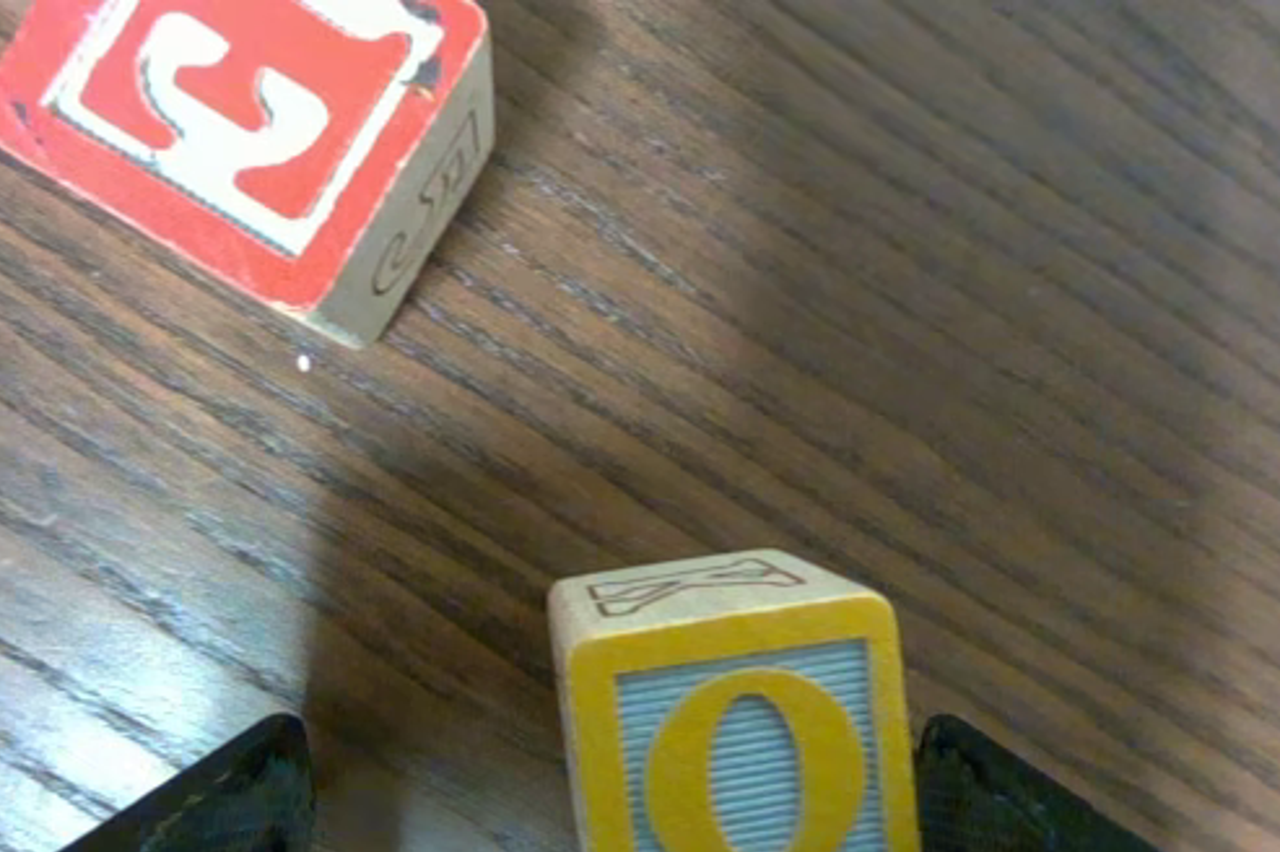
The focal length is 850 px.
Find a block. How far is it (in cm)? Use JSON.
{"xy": [728, 650], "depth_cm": 7.2}
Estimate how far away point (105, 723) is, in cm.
9.6
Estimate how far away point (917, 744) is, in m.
0.107
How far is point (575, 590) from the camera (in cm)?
9.2
